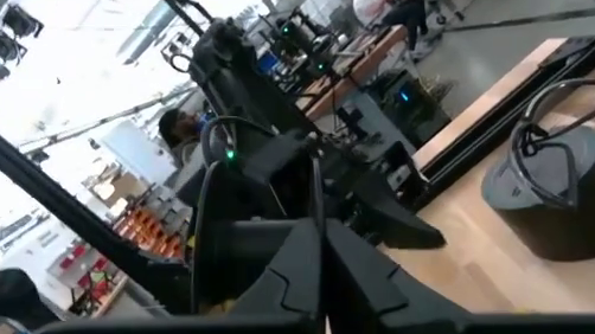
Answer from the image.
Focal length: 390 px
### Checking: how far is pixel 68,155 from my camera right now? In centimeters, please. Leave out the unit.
432.4

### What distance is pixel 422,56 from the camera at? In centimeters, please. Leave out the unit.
412.7

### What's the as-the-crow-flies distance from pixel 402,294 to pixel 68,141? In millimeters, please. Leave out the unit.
5078

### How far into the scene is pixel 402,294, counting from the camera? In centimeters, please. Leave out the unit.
6.4

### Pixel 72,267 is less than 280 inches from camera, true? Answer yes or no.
Yes.

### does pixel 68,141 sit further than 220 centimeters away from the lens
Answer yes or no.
Yes.

